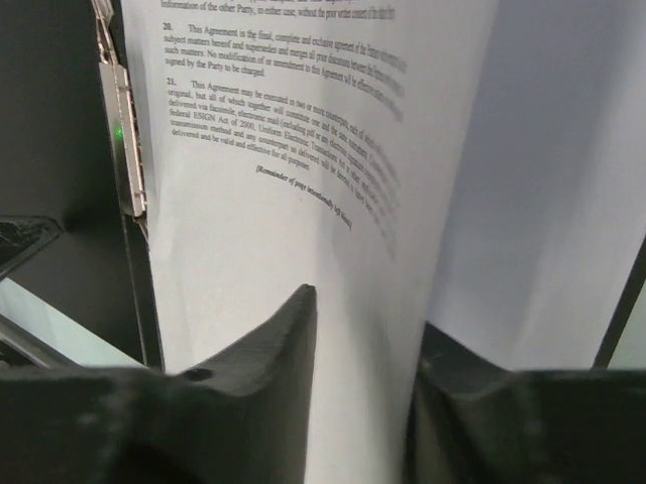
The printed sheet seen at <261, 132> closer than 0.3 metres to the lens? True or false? true
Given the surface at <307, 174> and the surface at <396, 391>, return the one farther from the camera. the surface at <307, 174>
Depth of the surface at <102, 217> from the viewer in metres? 0.276 metres
